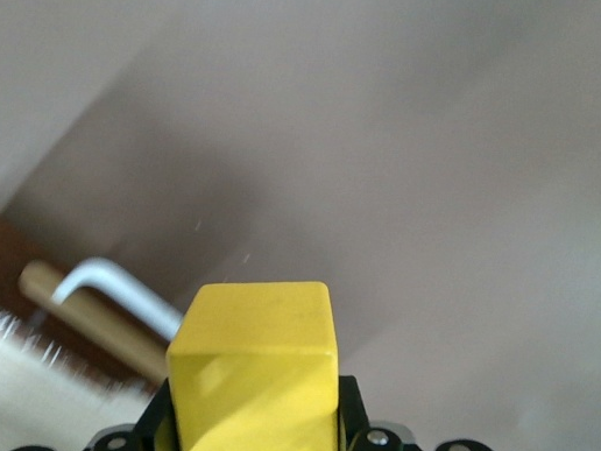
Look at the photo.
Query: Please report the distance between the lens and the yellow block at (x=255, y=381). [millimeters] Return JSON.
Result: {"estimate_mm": 128}
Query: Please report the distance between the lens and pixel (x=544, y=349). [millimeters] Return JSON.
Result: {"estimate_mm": 522}
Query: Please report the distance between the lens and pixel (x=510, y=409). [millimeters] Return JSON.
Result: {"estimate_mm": 554}
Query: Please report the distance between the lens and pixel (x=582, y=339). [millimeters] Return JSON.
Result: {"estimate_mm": 525}
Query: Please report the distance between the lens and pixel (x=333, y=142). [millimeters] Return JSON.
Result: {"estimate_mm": 399}
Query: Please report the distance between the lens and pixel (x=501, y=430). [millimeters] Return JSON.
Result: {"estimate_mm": 566}
